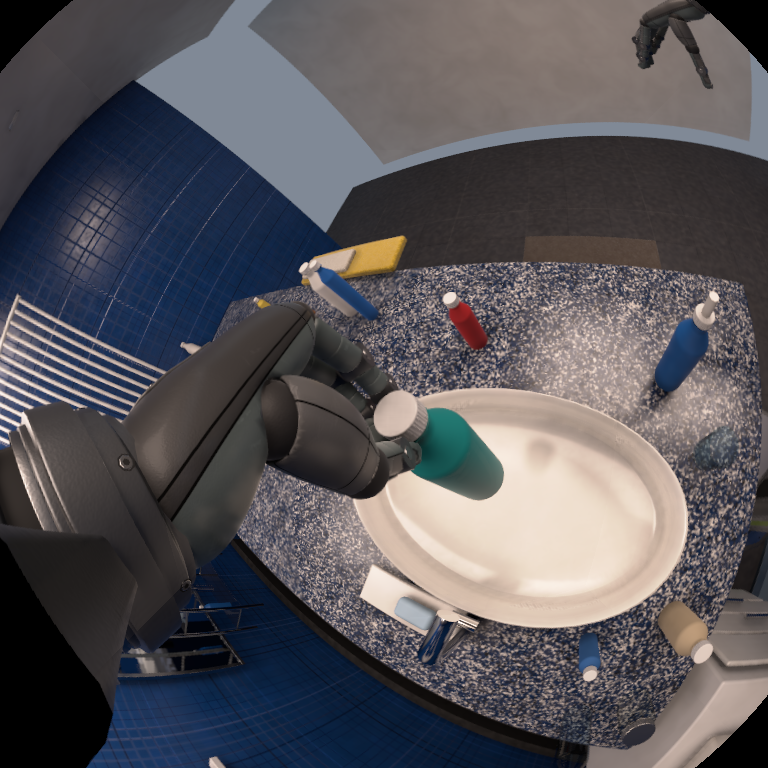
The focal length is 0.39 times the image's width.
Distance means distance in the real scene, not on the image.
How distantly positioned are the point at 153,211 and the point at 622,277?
8.023 feet

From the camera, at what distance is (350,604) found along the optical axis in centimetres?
59.8

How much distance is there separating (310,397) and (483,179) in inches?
112.80

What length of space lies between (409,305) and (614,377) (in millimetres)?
575

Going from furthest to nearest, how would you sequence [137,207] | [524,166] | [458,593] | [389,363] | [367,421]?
[524,166], [137,207], [389,363], [458,593], [367,421]

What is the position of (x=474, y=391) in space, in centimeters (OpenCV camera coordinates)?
(15.4, 1.3, 49.3)

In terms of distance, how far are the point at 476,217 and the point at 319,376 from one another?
234.9 cm

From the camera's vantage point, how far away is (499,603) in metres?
0.378

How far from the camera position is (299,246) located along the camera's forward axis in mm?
2347

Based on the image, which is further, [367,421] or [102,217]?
[102,217]

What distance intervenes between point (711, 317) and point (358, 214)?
11.265ft

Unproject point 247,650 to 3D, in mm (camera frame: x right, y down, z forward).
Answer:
(-719, 1403, 1001)

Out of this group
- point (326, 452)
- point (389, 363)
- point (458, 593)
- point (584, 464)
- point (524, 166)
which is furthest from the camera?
point (524, 166)

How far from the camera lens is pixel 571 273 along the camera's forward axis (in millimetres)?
583

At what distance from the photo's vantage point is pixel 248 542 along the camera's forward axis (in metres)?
0.880

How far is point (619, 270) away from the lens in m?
0.510

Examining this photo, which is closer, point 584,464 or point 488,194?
point 584,464

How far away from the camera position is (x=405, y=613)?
0.484 metres

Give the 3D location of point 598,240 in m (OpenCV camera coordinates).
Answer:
(1.324, -0.886, 1.355)

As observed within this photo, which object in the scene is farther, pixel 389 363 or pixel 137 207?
pixel 137 207

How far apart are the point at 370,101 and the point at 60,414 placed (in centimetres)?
395.5

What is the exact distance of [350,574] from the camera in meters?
0.633

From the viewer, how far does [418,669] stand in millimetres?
443
